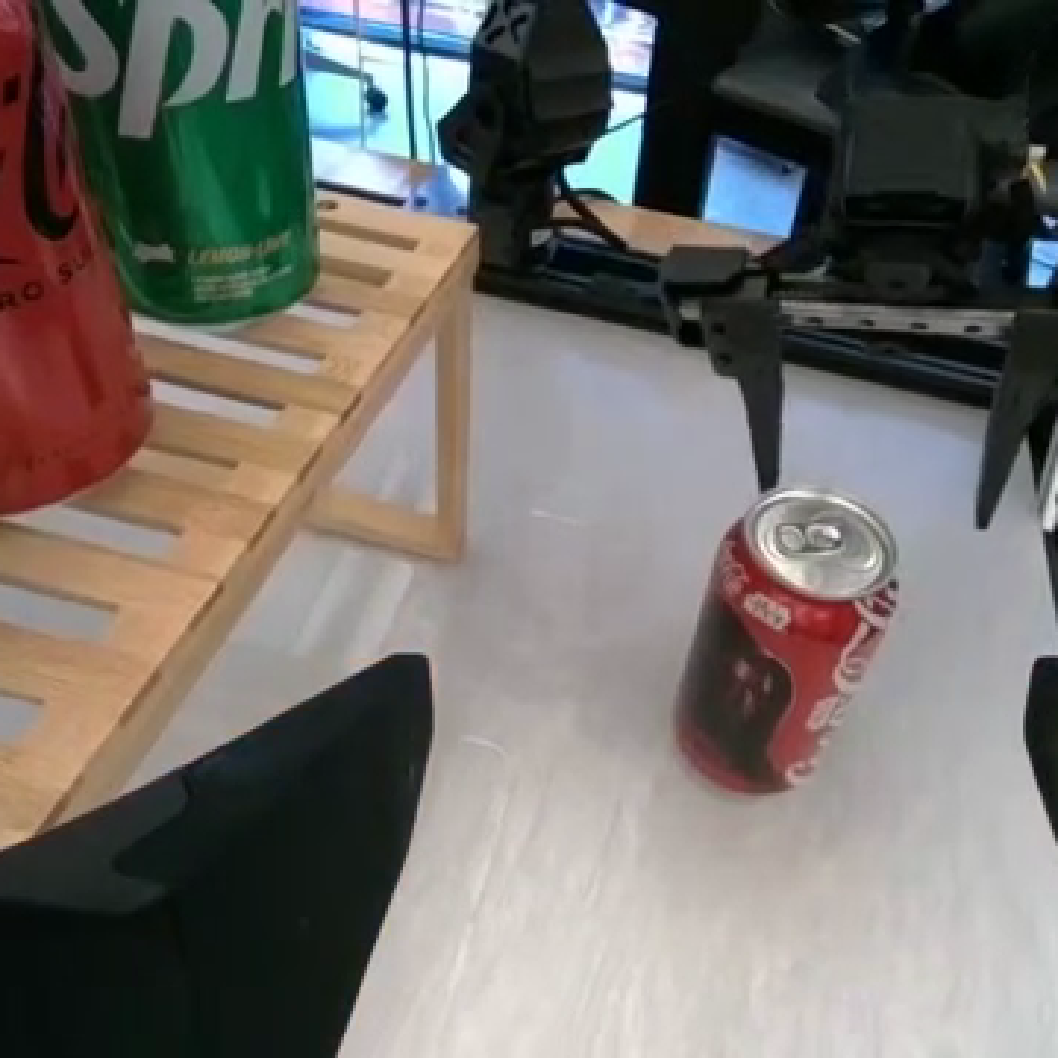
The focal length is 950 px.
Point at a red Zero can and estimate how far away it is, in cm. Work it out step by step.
Pixel: (800, 589)
Opposite edges: (702, 602), (862, 677)
Span in pixels = √((862 − 702)² + (677 − 602)²) = 177 px
Physical span ≈ 6.2 cm
Depth = focal length × physical span / span in pixels = 950 × 6.2 / 177 = 33.3 cm
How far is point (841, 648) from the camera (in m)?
0.320
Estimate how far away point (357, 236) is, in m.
0.346
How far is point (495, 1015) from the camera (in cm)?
31.9
